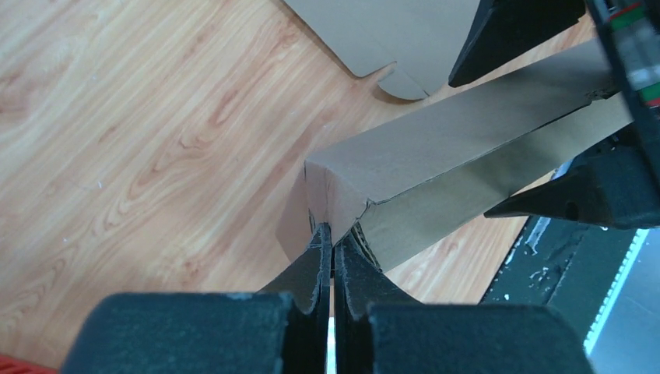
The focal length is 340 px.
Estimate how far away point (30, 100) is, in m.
0.37
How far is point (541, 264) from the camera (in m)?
0.39
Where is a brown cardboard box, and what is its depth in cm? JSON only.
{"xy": [404, 181], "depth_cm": 11.5}
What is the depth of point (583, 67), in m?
0.17
